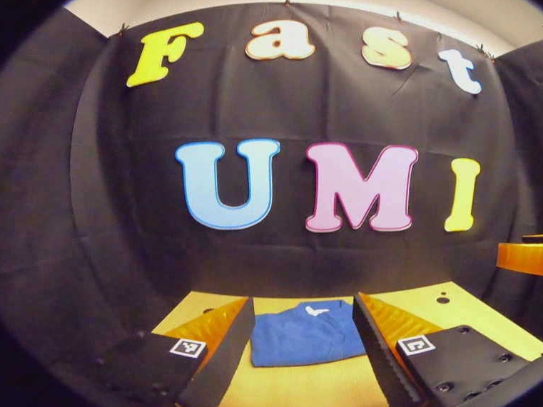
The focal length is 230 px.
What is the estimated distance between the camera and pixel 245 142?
0.667 meters

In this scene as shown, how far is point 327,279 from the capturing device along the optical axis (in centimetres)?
72.5

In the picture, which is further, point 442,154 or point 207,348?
point 442,154

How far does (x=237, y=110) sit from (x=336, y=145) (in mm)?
330

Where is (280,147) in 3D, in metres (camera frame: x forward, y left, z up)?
(0.657, -0.023, 0.187)

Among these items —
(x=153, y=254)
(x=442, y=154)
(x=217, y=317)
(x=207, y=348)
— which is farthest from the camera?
(x=153, y=254)

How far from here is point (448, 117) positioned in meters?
0.550

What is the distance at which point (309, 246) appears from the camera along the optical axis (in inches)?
27.92

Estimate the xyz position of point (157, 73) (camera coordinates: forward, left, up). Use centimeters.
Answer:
(65.8, 45.6, 55.3)

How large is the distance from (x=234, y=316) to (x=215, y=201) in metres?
0.629

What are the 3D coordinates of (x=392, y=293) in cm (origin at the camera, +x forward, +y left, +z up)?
(69.8, -43.9, -38.4)

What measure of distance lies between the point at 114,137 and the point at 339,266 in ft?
3.343

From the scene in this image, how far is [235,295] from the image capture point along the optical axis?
78.7 centimetres

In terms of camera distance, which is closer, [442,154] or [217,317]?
[217,317]

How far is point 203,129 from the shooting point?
676 mm

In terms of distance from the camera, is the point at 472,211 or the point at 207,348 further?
the point at 472,211

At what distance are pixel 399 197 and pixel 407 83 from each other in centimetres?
44.0

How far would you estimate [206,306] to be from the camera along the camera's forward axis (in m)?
0.699

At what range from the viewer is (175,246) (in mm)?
777

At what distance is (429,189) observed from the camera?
61.4 centimetres

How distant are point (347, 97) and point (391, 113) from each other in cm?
14.8

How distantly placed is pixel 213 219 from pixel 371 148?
1.818 feet

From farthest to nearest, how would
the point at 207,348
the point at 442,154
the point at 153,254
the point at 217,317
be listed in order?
1. the point at 153,254
2. the point at 442,154
3. the point at 217,317
4. the point at 207,348
